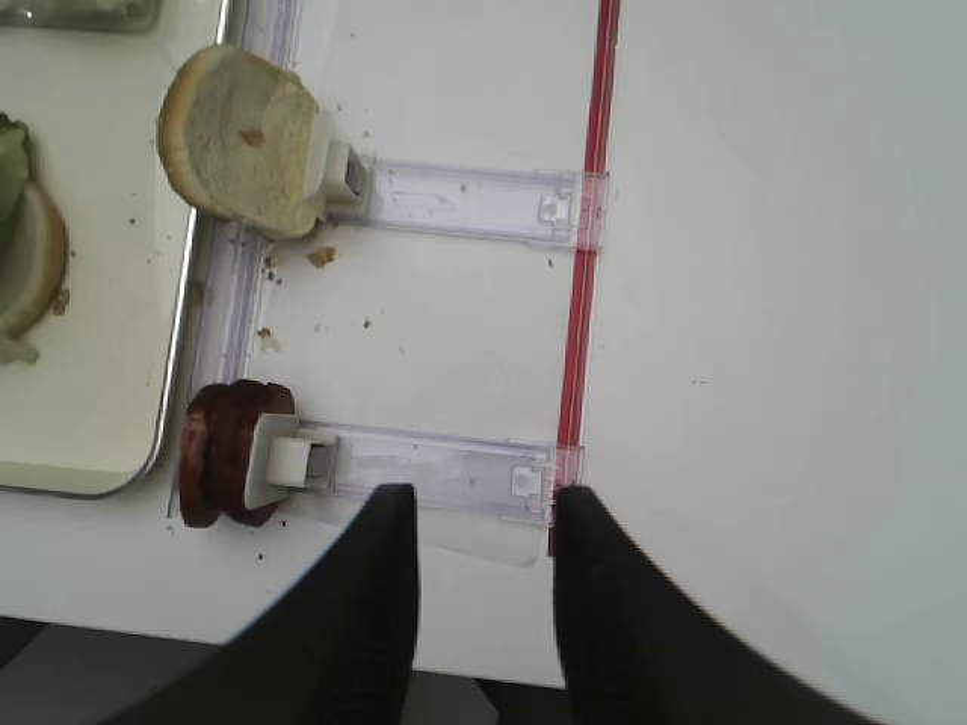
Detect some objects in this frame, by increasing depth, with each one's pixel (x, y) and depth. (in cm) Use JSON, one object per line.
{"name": "bread bun", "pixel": [234, 136], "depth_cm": 31.4}
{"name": "clear plastic slider rail", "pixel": [506, 481], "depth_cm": 34.7}
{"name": "bread bun", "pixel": [33, 263], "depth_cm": 35.1}
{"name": "green lettuce", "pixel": [14, 145], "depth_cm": 35.5}
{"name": "white metal tray", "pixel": [88, 419], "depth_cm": 35.6}
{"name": "clear plastic slider rail", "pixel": [565, 210], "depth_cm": 36.2}
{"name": "red strip", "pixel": [596, 157], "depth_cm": 36.4}

